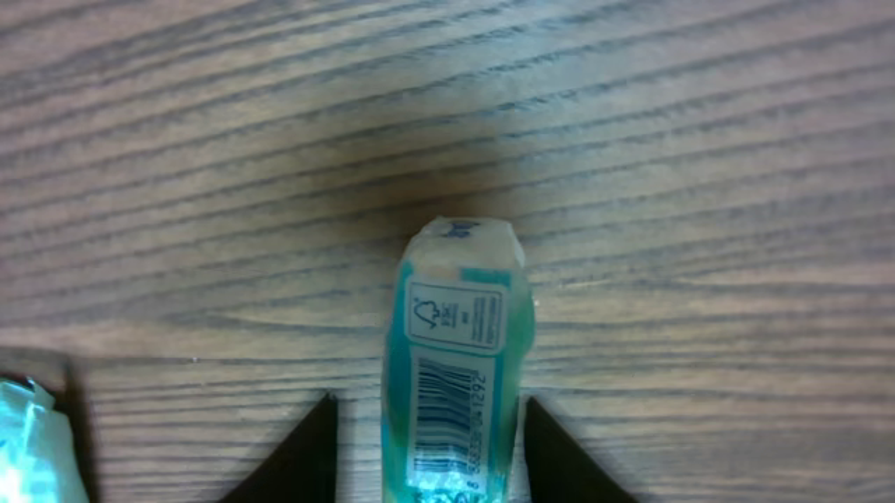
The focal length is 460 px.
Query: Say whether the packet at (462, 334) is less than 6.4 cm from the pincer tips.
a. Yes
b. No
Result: a
